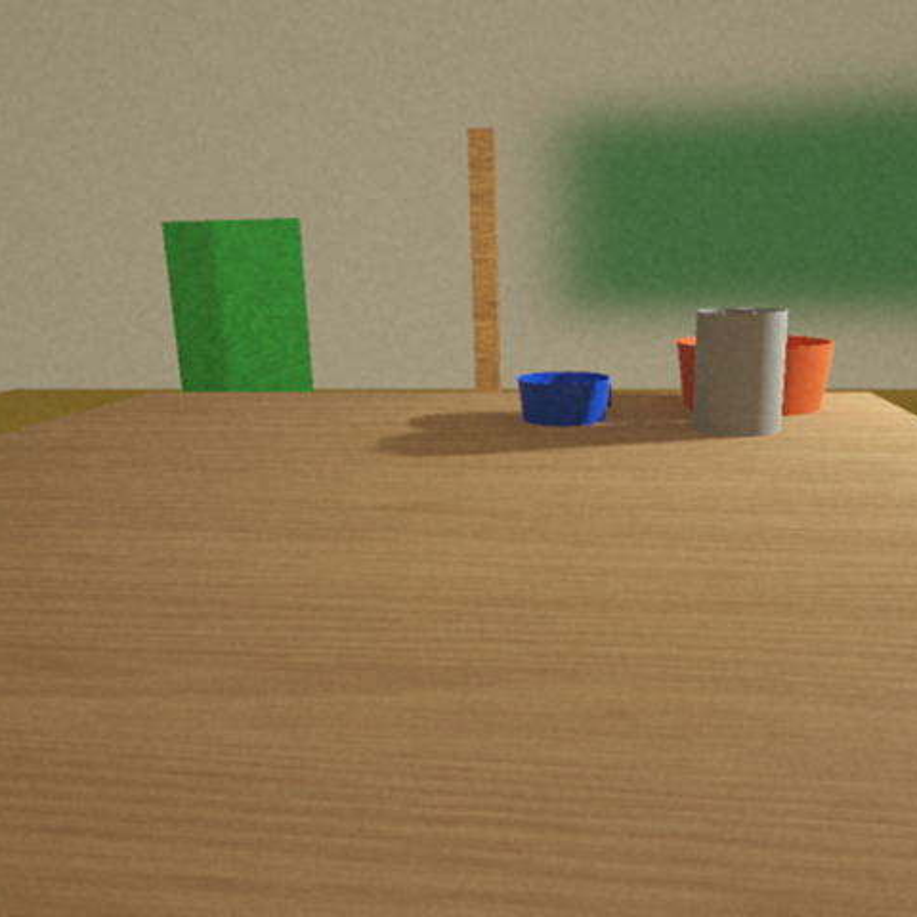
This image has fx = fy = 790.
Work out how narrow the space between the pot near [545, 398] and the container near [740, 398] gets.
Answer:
11.0 centimetres
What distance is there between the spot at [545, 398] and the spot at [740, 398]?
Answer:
23.6 centimetres
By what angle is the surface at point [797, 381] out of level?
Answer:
83°
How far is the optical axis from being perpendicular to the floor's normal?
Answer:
14°
